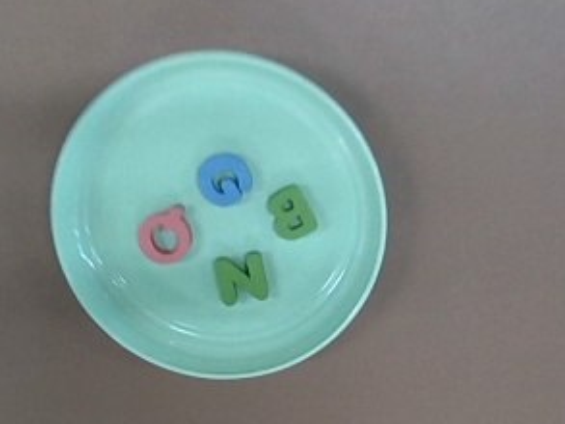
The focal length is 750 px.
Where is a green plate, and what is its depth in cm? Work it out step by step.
Location: (218, 212)
Endpoints: (100, 96), (338, 334)
Size in the image = sqrt((338 - 100)**2 + (334 - 96)**2) = 337 px
Actual size ~ 19.7 cm
Distance from the camera = focal length * actual size / size in the image = 750 * 19.7 / 337 = 43.8 cm
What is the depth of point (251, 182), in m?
0.449
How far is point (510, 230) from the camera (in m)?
0.466
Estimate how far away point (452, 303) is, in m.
0.480
